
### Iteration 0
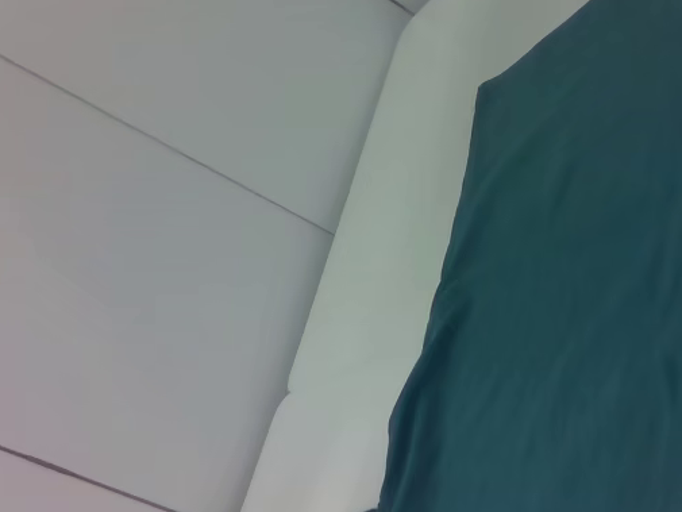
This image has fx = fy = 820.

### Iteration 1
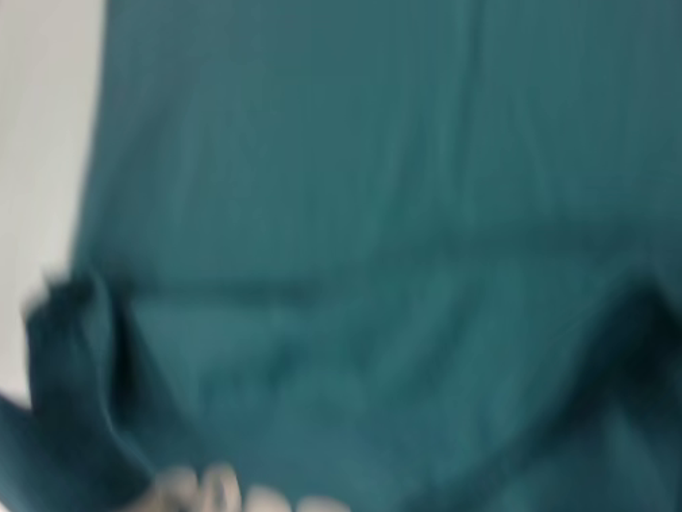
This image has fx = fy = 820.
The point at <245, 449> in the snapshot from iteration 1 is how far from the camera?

Around 42.4 cm.

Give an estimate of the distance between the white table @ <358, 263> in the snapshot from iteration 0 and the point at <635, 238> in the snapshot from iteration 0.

Around 44.5 cm.


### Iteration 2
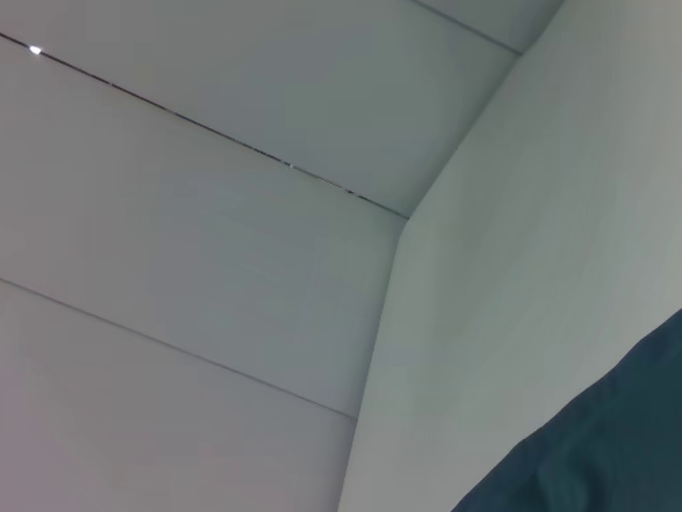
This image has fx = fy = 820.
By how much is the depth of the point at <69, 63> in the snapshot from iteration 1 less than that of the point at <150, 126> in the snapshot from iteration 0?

24.9 cm.

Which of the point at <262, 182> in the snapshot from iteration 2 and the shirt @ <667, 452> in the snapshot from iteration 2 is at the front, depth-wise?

The shirt @ <667, 452> in the snapshot from iteration 2.


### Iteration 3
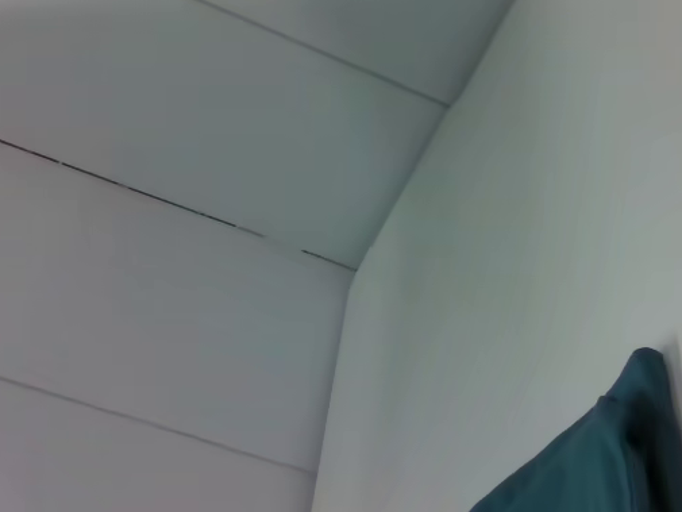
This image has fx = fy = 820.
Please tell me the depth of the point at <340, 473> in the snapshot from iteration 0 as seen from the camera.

Around 70.7 cm.

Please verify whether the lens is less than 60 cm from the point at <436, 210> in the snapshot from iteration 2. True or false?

False.


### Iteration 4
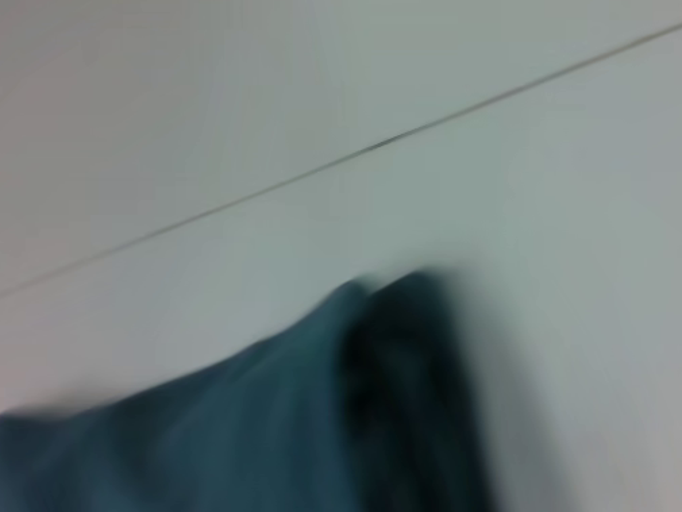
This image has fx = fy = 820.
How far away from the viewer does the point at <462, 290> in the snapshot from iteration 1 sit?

Around 34.2 cm.

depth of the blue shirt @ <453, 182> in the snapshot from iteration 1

Around 36.2 cm.

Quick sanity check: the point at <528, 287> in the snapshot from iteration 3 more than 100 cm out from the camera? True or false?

False.

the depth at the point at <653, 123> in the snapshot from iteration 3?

Around 52.1 cm.

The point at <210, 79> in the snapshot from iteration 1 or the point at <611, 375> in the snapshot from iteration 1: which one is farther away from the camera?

The point at <210, 79> in the snapshot from iteration 1.

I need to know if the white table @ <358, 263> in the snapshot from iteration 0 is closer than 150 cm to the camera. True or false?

True.

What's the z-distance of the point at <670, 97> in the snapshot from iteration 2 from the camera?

Around 60.0 cm.

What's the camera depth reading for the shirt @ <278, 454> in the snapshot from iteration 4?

Around 28.5 cm.

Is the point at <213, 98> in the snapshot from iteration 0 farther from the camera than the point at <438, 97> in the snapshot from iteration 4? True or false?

True.

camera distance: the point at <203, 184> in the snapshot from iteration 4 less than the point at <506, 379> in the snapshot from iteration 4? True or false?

False.

